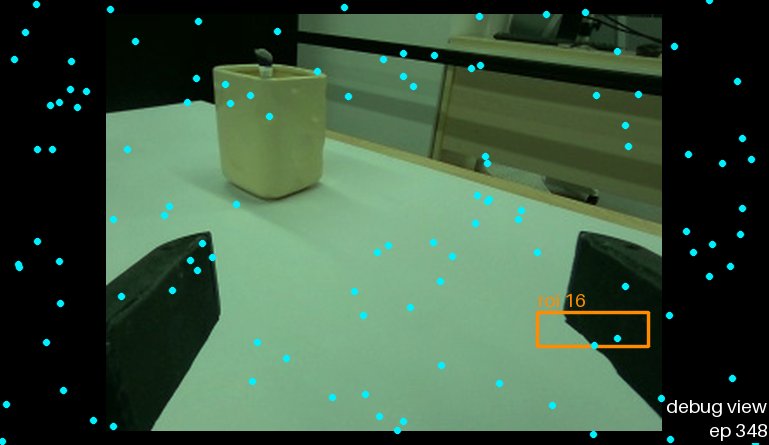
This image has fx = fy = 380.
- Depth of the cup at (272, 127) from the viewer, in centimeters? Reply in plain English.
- Maybe 30.9 cm.
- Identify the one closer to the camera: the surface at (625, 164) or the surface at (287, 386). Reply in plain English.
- The surface at (287, 386) is nearer.
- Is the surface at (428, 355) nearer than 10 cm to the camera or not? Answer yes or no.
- No.
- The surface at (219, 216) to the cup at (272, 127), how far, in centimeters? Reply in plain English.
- Estimated: 8.7 cm.
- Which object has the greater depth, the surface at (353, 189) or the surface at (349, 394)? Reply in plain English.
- The surface at (353, 189) sits farther back.
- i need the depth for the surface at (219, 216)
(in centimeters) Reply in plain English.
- The depth is 31.0 cm.
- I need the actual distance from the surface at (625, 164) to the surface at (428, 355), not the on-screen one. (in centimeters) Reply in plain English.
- Estimated: 134.1 cm.
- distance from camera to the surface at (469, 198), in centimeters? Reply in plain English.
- I'd estimate 40.1 cm.
